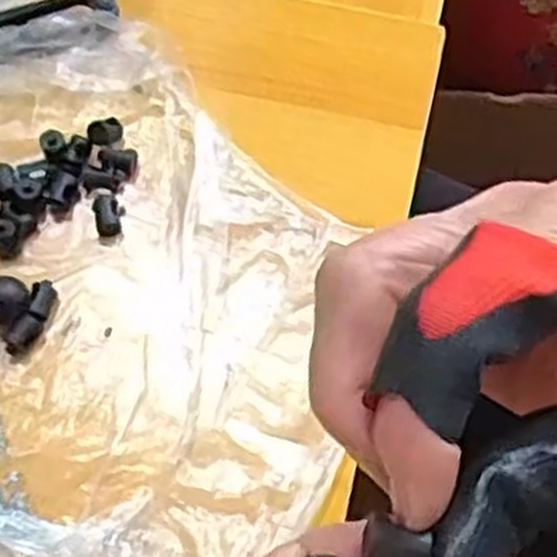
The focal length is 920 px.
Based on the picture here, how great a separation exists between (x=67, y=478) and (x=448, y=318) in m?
0.185

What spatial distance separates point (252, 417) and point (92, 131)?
12.8 centimetres

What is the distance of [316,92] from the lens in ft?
1.247

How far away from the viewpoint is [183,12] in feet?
1.296

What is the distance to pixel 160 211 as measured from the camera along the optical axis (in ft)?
1.164

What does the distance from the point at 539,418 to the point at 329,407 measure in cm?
4.3

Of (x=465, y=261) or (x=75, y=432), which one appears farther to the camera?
(x=75, y=432)

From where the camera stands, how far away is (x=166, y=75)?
0.377 m

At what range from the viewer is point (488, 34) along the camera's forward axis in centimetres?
71.6

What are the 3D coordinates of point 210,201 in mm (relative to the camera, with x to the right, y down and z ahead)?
(-26, -29, 348)

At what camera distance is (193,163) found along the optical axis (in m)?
0.359

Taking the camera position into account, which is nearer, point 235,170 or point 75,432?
point 75,432

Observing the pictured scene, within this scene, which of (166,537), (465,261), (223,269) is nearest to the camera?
(465,261)

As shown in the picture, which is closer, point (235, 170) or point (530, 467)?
point (530, 467)

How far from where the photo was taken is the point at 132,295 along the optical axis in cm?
33.7

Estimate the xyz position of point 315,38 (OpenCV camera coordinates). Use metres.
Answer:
(0.016, -0.101, 0.394)

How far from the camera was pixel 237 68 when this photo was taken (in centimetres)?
38.5

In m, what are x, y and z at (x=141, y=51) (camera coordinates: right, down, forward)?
(-0.056, -0.092, 0.378)

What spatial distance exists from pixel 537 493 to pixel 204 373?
0.540 ft

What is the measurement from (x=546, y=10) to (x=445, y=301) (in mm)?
573

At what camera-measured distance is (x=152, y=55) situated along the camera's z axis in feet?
1.240

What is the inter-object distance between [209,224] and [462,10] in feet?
1.434

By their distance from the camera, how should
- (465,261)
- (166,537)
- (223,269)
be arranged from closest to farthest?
(465,261), (166,537), (223,269)
